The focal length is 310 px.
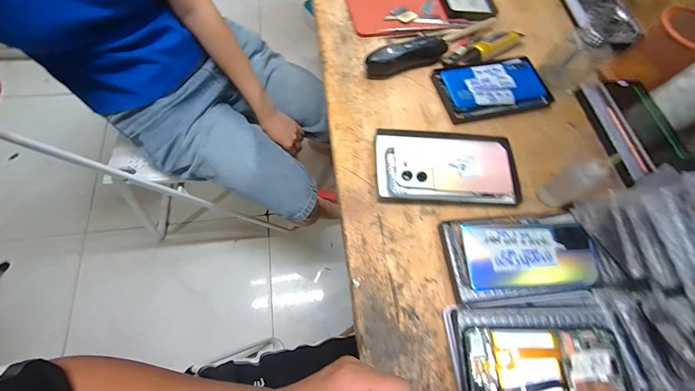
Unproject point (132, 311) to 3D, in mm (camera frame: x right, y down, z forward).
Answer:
(-645, 349, 919)

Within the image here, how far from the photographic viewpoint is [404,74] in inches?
18.68

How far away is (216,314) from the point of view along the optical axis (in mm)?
951

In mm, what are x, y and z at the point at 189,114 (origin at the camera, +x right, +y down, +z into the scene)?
(-312, -161, 606)

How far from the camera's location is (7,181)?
3.423 ft

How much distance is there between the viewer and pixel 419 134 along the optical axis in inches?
16.97

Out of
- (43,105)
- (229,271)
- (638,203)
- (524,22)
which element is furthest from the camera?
(43,105)

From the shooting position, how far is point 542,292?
0.349 meters

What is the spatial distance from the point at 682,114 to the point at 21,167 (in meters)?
1.724

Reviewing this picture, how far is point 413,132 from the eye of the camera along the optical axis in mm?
431

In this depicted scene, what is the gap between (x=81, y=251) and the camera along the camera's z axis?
968 millimetres

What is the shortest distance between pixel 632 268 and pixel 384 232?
0.262 m

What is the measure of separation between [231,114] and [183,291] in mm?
633

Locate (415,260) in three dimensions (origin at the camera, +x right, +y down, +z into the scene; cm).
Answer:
(8.1, 7.8, 36.8)

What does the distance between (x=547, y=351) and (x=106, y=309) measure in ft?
3.631

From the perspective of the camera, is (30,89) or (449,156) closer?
(449,156)

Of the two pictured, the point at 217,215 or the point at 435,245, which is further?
the point at 217,215

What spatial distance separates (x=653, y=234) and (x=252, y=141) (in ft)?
2.003

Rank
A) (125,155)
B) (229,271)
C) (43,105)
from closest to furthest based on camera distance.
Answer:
(125,155), (229,271), (43,105)

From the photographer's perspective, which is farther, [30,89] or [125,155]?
[30,89]

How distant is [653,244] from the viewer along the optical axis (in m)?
0.299

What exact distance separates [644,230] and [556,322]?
4.95 inches

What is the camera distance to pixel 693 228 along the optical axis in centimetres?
27.6
